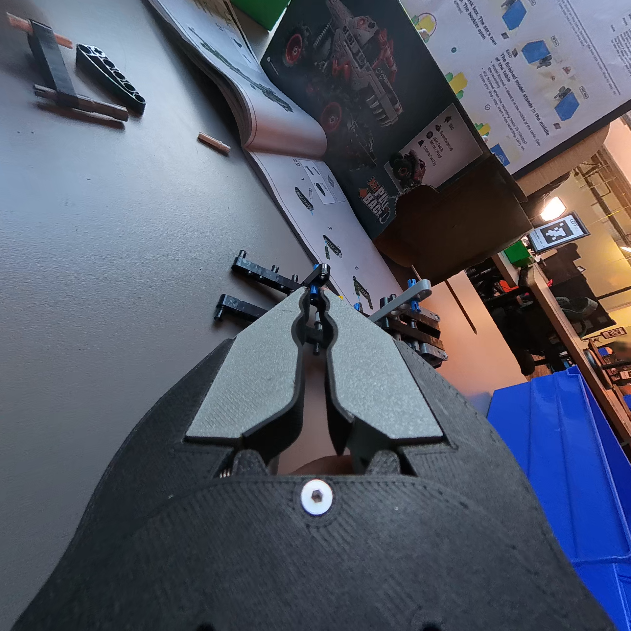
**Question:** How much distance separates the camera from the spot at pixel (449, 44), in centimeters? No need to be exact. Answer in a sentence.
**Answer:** Along the camera's viewing axis, the spot at pixel (449, 44) is 35 centimeters out.

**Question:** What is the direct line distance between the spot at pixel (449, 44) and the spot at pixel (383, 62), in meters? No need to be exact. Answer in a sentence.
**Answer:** Going straight from the spot at pixel (449, 44) to the spot at pixel (383, 62) covers 0.18 meters.

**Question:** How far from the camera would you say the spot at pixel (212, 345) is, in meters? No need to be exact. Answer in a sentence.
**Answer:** The range from the camera to the spot at pixel (212, 345) is 0.14 meters.

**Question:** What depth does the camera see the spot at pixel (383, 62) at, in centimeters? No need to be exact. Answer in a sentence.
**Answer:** Measured from the camera, the spot at pixel (383, 62) is 26 centimeters away.

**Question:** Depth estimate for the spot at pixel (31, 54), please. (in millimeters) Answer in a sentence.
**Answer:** The spot at pixel (31, 54) has a depth from the camera of 143 millimeters.

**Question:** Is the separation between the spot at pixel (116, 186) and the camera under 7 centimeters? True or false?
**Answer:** False

